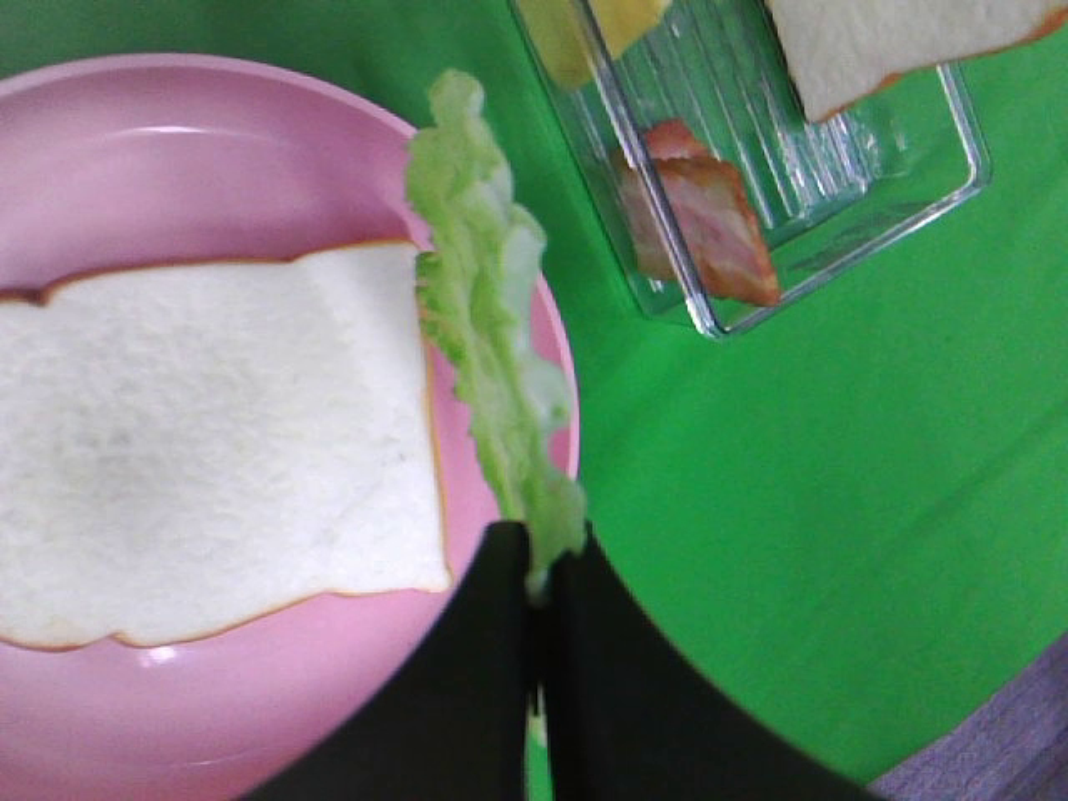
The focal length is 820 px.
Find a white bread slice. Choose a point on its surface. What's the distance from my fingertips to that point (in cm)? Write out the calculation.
Where the fingertips would meet: pixel (529, 580), depth ≈ 12.1 cm
White bread slice: pixel (217, 449), depth ≈ 22.0 cm
Forward = object depth − fingertip depth = 22.0 − 12.1 = 9.9 cm
Right of the fingertips ≈ -8.3 cm
Down from the fingertips ≈ -0.9 cm
Distance = √(forward² + right² + down²) = √(9.9² + (-8.3)² + (-0.9)²) = 13.0 cm
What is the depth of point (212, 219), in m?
0.235
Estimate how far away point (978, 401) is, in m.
0.369
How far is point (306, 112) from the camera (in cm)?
22.9
